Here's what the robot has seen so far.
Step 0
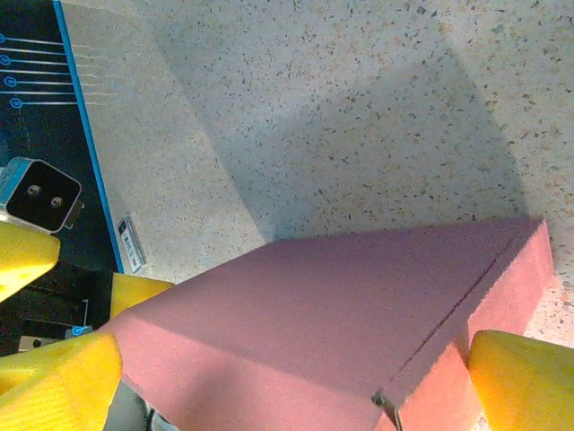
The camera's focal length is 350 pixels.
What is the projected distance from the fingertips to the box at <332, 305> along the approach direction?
1.2 inches
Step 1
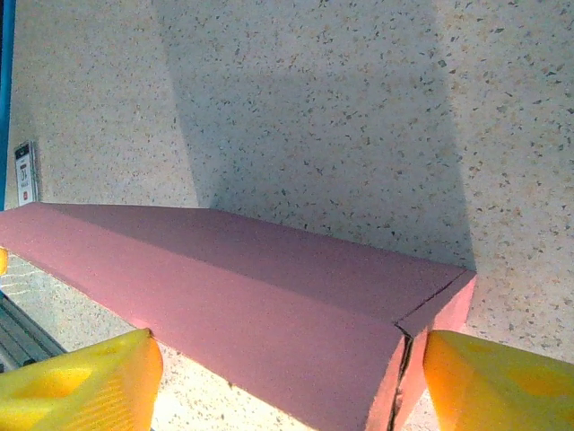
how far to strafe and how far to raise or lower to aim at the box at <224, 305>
left by 0.7 inches, then up by 0.3 inches
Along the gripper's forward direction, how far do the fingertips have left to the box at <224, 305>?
0.3 inches
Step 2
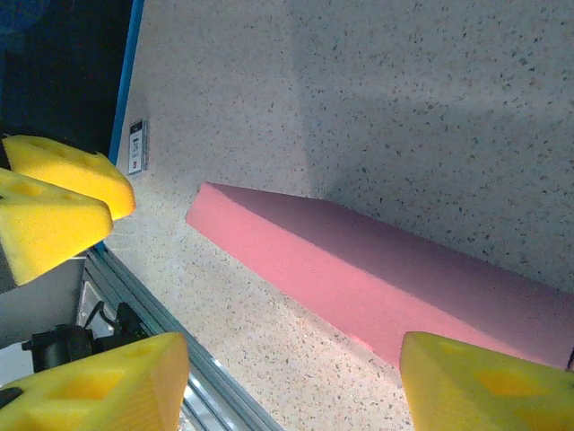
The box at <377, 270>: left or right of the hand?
right
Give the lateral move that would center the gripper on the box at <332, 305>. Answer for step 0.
right by 0.6 inches
